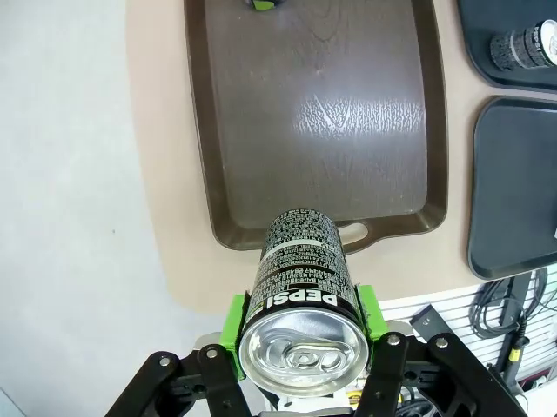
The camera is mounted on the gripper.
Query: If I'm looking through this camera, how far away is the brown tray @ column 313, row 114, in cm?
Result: 34.3 cm.
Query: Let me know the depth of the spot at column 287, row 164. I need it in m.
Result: 0.363 m.
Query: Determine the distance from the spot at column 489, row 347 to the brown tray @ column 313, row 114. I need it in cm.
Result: 75.0 cm.
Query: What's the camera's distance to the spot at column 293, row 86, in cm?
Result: 33.2 cm.
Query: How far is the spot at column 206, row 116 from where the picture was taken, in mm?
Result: 333 mm.
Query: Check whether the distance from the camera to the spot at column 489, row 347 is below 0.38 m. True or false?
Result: False.
